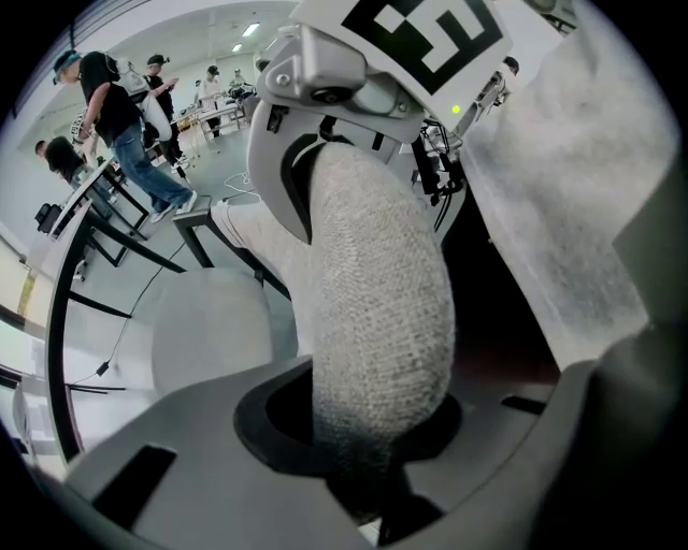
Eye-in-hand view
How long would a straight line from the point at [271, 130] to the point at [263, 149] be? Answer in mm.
33 millimeters
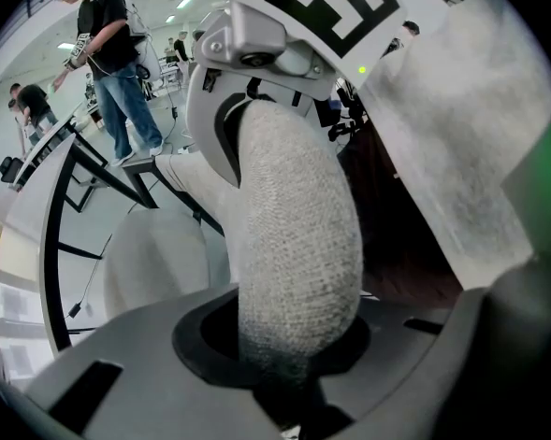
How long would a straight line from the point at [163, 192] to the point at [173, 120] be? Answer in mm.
1271 millimeters
